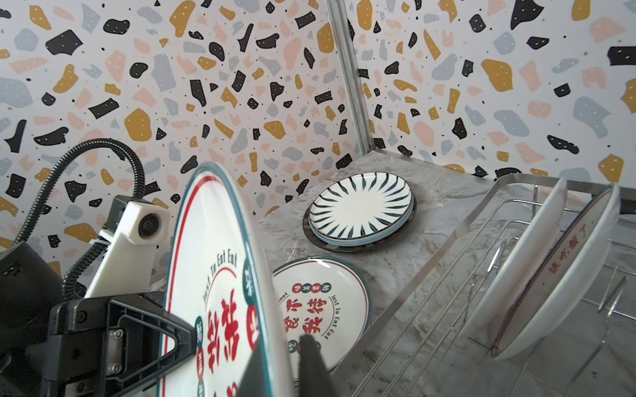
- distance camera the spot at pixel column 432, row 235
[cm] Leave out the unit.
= 52.7
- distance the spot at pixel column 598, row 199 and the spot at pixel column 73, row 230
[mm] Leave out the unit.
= 830
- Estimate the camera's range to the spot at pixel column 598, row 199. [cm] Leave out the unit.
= 26.6
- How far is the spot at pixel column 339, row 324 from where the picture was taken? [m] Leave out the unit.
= 0.410
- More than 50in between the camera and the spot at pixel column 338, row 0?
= No.
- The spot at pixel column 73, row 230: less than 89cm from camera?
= Yes.
